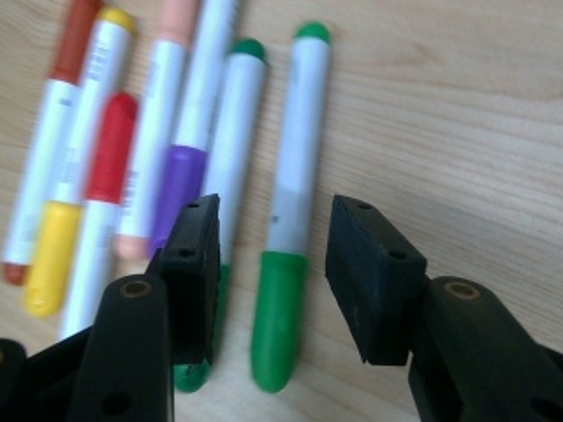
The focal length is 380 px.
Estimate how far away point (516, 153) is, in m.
0.133
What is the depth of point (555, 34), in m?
0.136
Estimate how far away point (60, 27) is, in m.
0.189
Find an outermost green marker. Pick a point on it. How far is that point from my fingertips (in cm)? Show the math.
Where the fingertips would meet: pixel (267, 232), depth ≈ 11.2 cm
Outermost green marker: pixel (291, 203), depth ≈ 13.6 cm
Ahead = object depth - fingertip depth = 13.6 - 11.2 = 2.4 cm
Right of the fingertips ≈ 1.0 cm
Down from the fingertips ≈ -0.9 cm
Distance = sqrt(ahead^2 + right^2 + down^2) = sqrt(2.4^2 + 1.0^2 + (-0.9)^2) = 2.8 cm
